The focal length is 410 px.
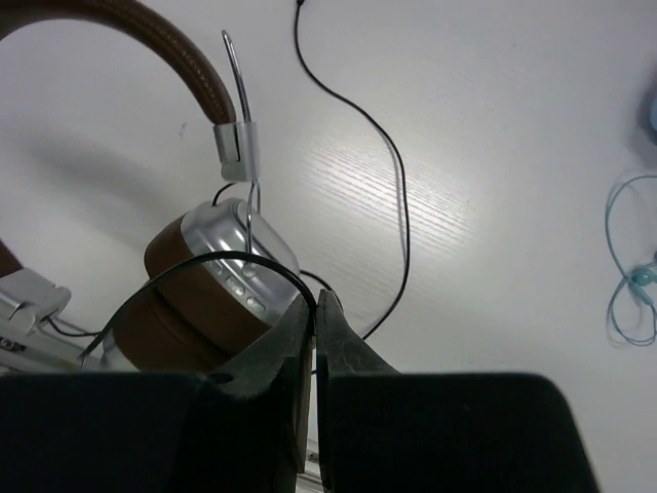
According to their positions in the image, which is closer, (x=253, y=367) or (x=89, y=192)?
(x=253, y=367)

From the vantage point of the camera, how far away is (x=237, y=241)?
18.3cm

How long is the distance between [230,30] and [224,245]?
0.24 meters

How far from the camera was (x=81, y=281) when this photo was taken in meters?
0.30

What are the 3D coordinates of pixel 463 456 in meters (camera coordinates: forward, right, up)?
(0.029, 0.010, -0.015)

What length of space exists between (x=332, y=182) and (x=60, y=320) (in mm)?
234

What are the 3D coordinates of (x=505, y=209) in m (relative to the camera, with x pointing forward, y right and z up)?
(0.369, 0.160, 0.037)

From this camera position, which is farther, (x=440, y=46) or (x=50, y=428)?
(x=440, y=46)

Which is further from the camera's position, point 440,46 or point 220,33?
point 440,46

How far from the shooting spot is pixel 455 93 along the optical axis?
1.198ft

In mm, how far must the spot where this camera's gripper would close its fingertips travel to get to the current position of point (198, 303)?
55

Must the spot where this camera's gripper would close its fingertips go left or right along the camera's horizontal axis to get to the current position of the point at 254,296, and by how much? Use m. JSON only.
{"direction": "left", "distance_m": 0.028}

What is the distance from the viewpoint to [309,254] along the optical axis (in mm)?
335

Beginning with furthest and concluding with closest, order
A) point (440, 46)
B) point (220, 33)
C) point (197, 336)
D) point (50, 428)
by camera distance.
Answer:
point (440, 46) → point (220, 33) → point (197, 336) → point (50, 428)

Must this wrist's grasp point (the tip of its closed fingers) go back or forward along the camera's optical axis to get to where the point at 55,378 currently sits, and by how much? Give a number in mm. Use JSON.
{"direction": "back", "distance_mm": 115}

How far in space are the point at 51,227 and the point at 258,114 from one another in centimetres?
17.9

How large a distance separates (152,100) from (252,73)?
0.269ft

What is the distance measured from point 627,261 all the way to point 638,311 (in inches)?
1.95

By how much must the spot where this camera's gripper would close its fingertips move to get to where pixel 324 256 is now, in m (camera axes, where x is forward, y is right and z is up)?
(0.188, 0.001, 0.014)

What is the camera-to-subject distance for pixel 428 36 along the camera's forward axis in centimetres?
36.3

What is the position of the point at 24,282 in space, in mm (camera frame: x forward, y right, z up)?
(195, -149, -16)

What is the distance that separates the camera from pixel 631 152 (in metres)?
0.40

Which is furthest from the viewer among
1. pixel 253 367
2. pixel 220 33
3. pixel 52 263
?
pixel 220 33

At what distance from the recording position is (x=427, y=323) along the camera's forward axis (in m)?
0.35

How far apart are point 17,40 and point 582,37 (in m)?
0.49

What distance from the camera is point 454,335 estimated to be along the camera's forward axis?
0.35 meters

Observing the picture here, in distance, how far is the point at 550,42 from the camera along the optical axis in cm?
38.6
